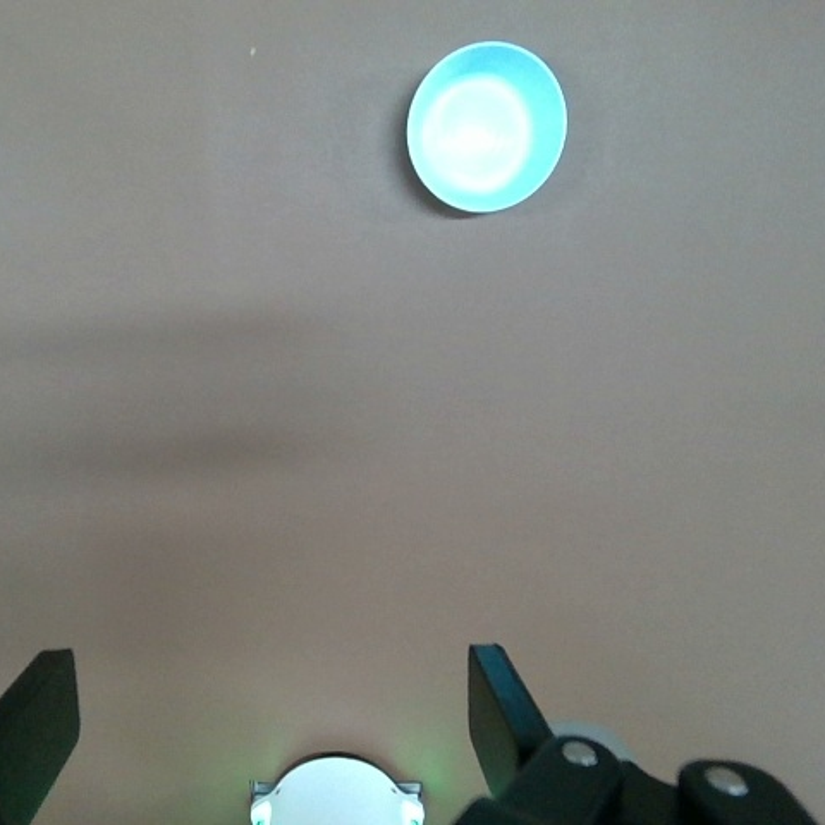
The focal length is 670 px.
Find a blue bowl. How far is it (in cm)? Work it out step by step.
Position in the image: (487, 112)
Opposite edges: (487, 42), (487, 212)
Size in the image = 212 - 42 = 170 px
Real size: about 12.2 cm
Distance = focal length * real size / size in the image = 670 * 12.2 / 170 = 48.1 cm
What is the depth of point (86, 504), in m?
0.633
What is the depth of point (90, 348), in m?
0.591
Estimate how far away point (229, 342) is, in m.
0.585
